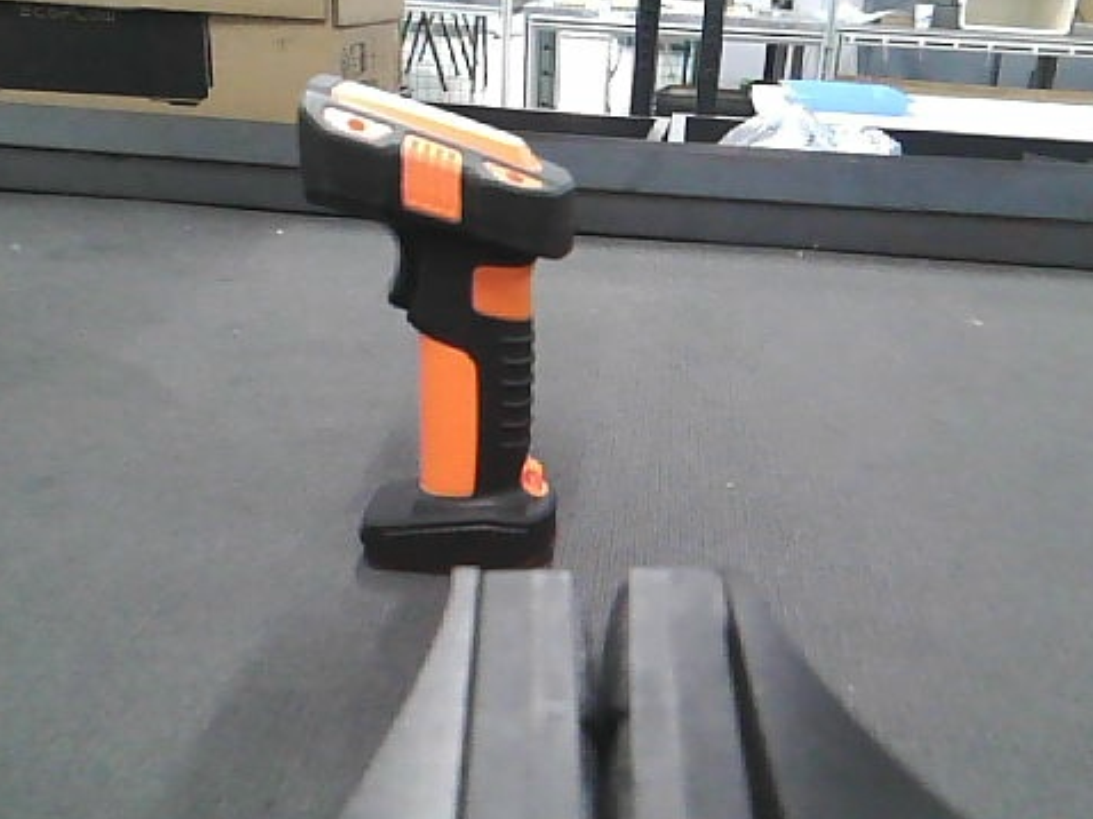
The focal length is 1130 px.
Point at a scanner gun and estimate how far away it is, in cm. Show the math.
Pixel: (451, 339)
Endpoints: (435, 108), (435, 566)
Size in pixels = 566 - 108 = 458 px
True size ≈ 17.6 cm
Depth = focal length * true size / size in pixels = 1130 * 17.6 / 458 = 43.4 cm
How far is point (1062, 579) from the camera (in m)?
0.468
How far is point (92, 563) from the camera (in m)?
0.443
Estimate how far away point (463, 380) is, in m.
0.425
